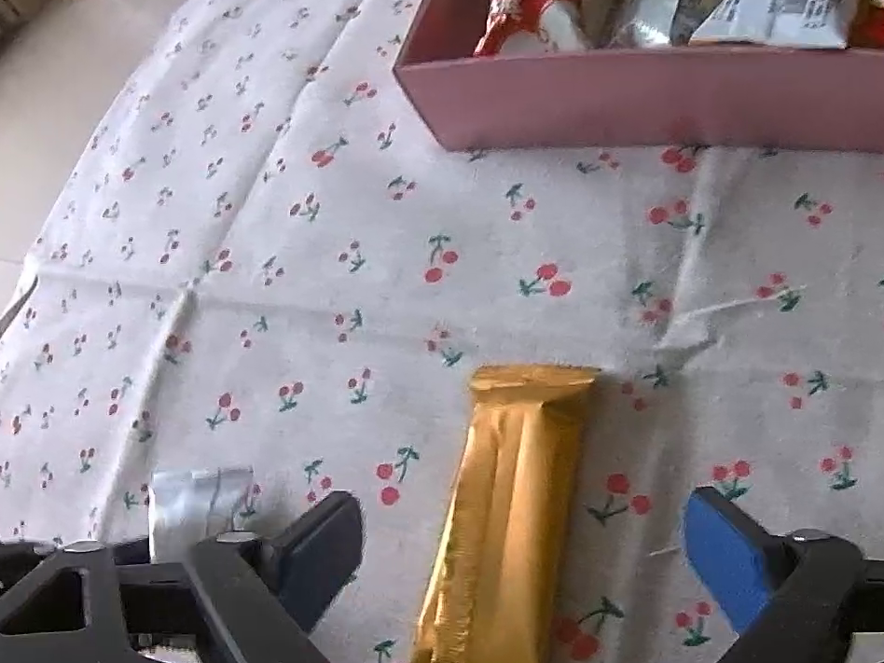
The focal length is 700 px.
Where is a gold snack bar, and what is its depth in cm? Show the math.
Position in the image: (511, 520)
Edges: (445, 518), (566, 538)
Apparent size = √((566 − 445)² + (538 − 518)²) = 123 px
True size ≈ 3.3 cm
Distance from the camera = focal length × true size ÷ apparent size = 700 × 3.3 ÷ 123 = 18.8 cm
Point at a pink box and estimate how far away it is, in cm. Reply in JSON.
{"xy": [765, 109], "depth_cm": 20.2}
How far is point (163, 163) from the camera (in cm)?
33.6
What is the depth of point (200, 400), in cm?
24.7
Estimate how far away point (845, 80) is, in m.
0.182
